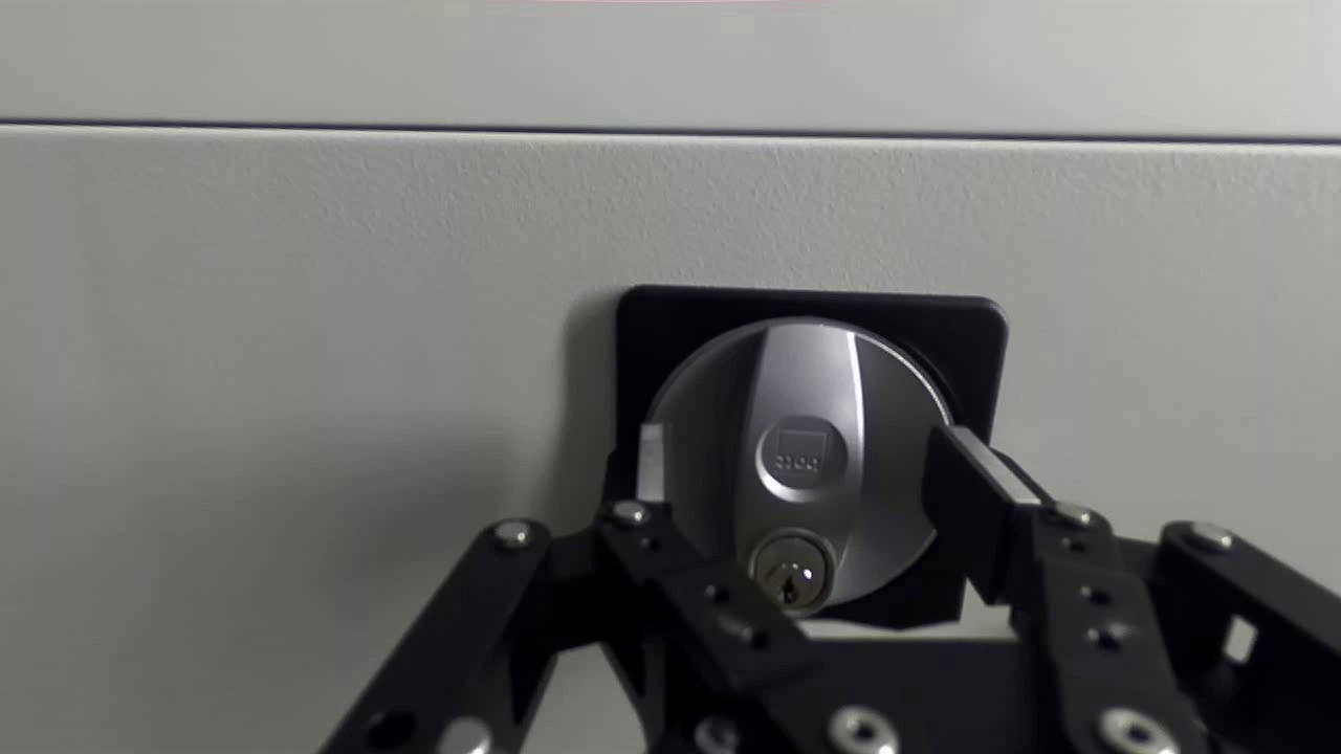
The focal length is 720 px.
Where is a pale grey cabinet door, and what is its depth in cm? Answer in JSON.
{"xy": [314, 314], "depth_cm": 19.8}
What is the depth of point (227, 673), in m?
0.223
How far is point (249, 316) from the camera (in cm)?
20.0
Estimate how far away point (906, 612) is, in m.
0.191
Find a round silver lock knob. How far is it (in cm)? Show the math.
Pixel: (804, 356)
Endpoints: (682, 363), (930, 544)
Apparent size = sqrt((930 - 682)^2 + (544 - 363)^2) = 307 px
Actual size ≈ 7.7 cm
Depth = focal length * actual size / apparent size = 720 * 7.7 / 307 = 18.1 cm
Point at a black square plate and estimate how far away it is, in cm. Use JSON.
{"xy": [969, 335], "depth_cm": 17.1}
